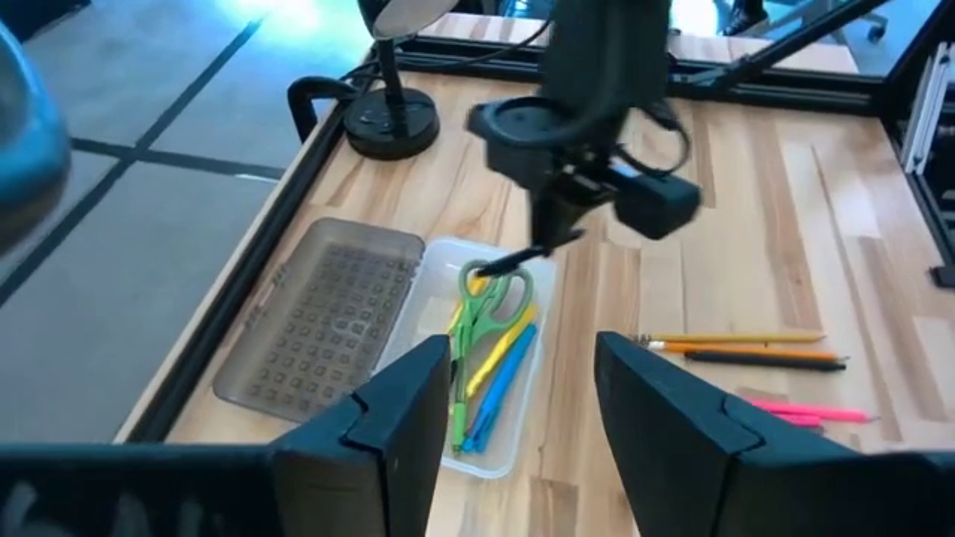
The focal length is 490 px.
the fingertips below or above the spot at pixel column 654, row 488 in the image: above
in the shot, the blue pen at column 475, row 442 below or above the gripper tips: below
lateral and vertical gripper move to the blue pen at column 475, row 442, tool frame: 1.6cm left / 21.8cm down
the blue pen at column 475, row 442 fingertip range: 32.3cm
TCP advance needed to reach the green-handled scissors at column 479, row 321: 32.6cm
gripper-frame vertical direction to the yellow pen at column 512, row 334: down
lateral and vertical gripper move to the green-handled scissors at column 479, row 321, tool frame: 1.2cm left / 14.7cm down
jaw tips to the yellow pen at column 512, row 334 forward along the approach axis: 31.7cm
